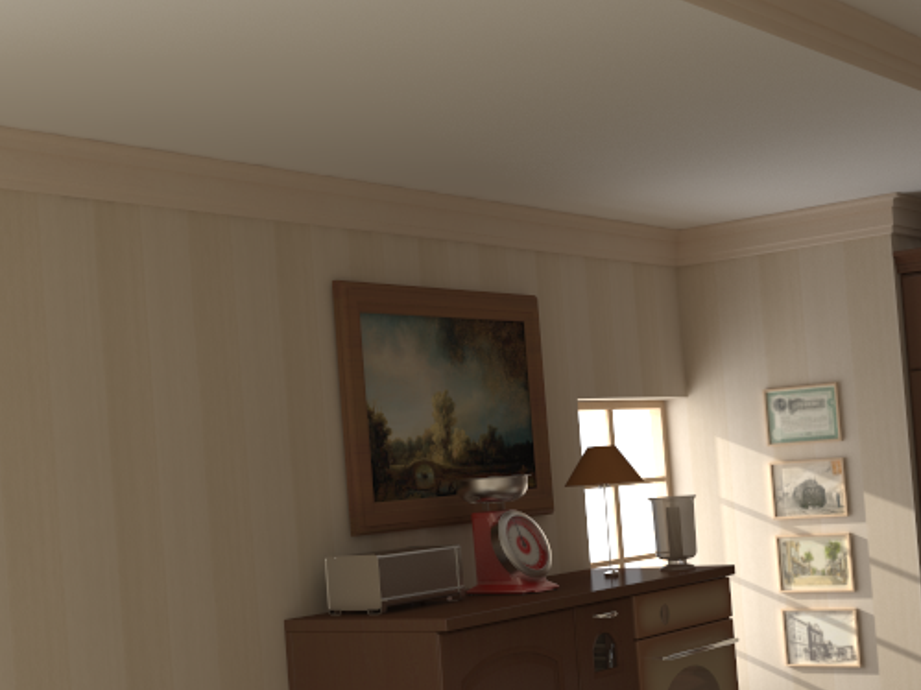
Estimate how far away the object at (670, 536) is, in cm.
496.3
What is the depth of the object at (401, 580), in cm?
425.7
